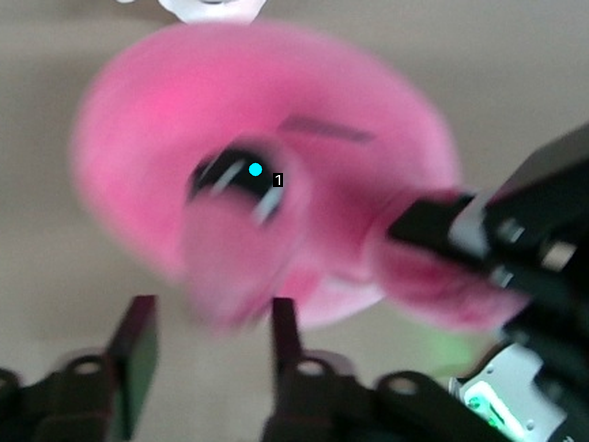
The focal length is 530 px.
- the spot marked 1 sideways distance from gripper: 14mm right
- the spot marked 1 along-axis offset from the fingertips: 68mm
